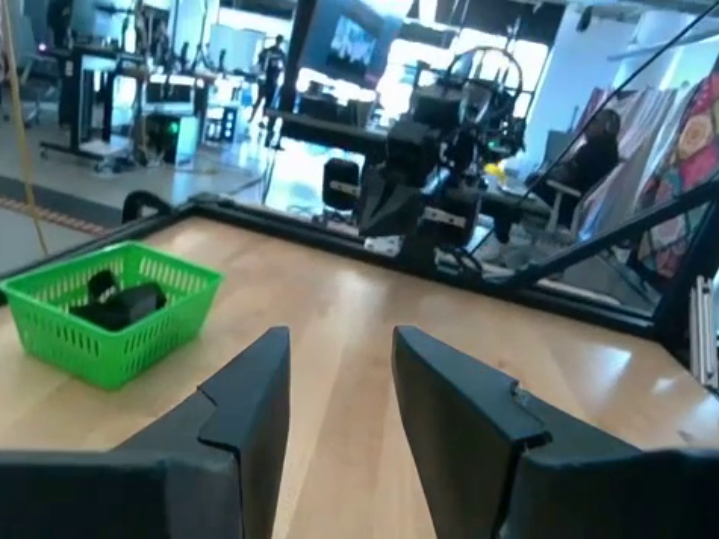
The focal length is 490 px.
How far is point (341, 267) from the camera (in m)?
0.747
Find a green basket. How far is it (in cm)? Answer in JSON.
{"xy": [105, 356], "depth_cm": 36.4}
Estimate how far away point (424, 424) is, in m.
0.087
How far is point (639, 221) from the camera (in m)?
0.663
